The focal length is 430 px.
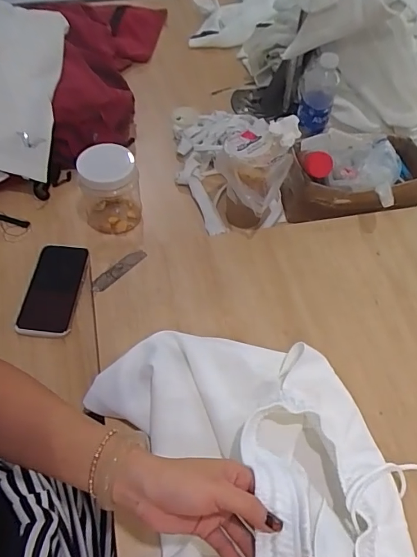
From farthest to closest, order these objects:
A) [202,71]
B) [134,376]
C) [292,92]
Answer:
[202,71] > [292,92] > [134,376]

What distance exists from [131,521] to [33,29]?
2.601 ft

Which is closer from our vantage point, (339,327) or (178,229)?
(339,327)

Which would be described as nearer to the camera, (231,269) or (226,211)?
(231,269)

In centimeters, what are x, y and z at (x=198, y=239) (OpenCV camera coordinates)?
(-1.6, -6.2, 69.6)

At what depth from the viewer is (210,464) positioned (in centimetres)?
38.5

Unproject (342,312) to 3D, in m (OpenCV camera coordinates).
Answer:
(0.193, 0.049, 0.619)

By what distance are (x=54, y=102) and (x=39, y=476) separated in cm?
62.4

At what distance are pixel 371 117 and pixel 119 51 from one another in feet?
1.99

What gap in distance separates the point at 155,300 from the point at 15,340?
206 mm

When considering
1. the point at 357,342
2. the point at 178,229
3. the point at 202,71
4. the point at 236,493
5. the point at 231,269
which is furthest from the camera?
the point at 202,71

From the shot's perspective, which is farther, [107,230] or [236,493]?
[107,230]

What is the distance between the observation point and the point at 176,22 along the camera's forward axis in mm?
1130

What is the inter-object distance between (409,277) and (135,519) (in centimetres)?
51.7

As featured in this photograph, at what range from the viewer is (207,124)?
0.90 meters

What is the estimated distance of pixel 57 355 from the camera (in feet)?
2.03

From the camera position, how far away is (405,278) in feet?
2.20

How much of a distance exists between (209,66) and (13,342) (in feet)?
2.66

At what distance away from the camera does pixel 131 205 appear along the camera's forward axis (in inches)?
30.27

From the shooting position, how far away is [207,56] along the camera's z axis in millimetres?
1087

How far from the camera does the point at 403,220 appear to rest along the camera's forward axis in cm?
74.9

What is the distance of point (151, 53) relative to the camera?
1.04 meters

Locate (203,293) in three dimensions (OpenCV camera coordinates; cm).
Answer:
(-0.7, 2.3, 64.4)
